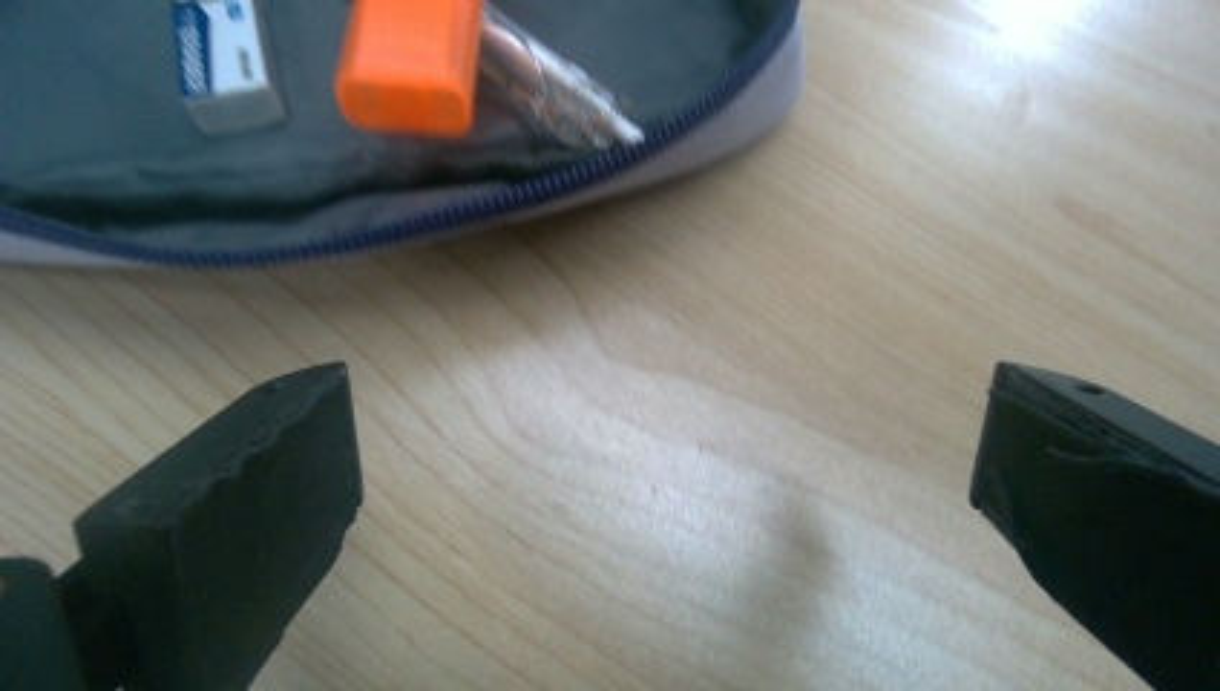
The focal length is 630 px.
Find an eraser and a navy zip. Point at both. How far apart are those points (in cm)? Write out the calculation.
Eraser: at (231, 96), depth ≈ 13.4 cm
Navy zip: at (502, 202), depth ≈ 12.2 cm
Difference across the image ≈ 6.6 cm
Depth difference = 13.4 − 12.2 = 1.2 cm
Straight-line distance = √(difference across the image² + depth difference²) = √(6.6² + 1.2²) = 6.7 cm
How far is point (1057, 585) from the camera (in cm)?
7.5
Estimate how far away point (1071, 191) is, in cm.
16.5
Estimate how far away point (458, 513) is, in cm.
11.9
